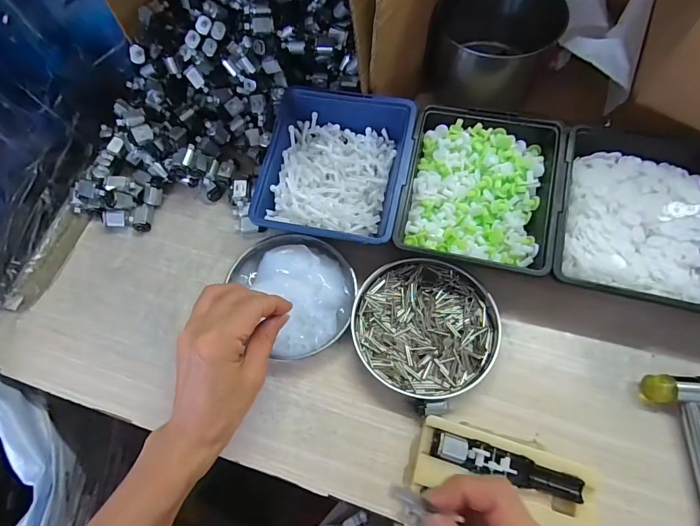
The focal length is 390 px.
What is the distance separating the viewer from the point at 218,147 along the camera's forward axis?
0.461 m

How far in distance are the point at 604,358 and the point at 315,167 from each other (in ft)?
1.125

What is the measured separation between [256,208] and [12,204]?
26.1cm

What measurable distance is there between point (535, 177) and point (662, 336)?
0.696 feet

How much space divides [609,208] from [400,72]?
0.874 ft

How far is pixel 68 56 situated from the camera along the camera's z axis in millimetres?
418

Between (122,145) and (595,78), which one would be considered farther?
(595,78)

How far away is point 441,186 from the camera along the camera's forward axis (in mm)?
411

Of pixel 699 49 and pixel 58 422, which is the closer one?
pixel 699 49

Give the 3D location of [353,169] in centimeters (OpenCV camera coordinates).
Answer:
(0.3, -10.2, 43.3)

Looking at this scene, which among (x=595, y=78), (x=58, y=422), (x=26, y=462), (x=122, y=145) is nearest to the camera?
(x=26, y=462)

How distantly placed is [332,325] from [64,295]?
11.60 inches

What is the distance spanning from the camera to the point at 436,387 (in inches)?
14.34

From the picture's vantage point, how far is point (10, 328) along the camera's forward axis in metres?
0.399

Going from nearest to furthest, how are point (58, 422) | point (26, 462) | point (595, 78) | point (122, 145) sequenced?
point (26, 462) → point (58, 422) → point (122, 145) → point (595, 78)

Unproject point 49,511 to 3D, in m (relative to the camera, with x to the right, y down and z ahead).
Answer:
(-0.279, 0.230, 0.345)

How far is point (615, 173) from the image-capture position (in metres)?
0.403

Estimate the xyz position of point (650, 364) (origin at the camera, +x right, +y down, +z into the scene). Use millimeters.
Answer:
(279, 95, 380)

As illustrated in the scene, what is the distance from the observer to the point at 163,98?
17.88 inches

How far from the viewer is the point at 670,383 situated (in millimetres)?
350

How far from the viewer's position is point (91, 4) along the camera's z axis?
423 millimetres

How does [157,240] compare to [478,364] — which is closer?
[478,364]

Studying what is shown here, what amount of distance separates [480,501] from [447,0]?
0.498m
